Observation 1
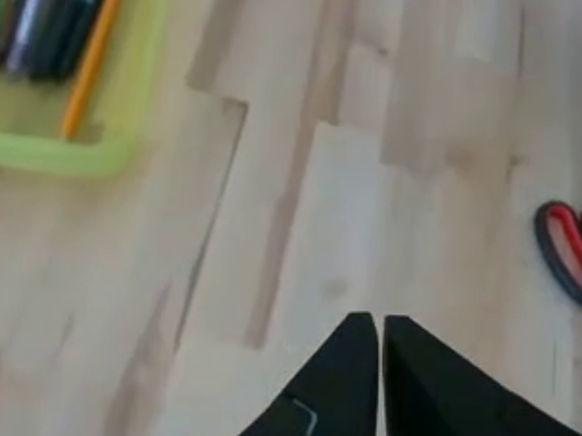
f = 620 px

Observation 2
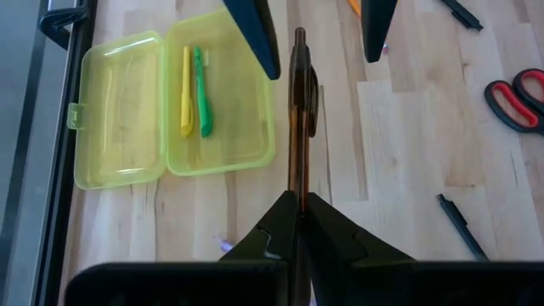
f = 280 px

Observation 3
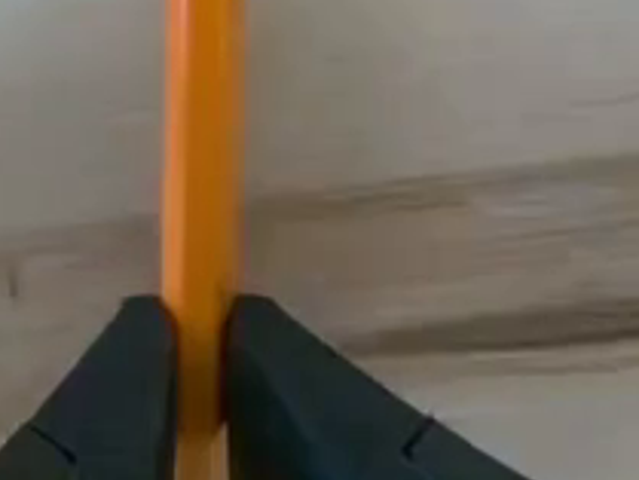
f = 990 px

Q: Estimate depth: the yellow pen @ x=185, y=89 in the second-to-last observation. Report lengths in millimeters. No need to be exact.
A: 386 mm.
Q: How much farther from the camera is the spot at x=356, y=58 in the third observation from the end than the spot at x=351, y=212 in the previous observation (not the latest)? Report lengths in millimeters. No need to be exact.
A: 103 mm.
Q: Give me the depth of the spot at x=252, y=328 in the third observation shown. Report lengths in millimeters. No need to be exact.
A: 98 mm.
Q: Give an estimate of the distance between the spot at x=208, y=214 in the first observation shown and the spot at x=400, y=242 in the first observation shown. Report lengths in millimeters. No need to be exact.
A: 115 mm.
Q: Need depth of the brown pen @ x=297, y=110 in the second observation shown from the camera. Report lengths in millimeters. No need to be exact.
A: 116 mm.
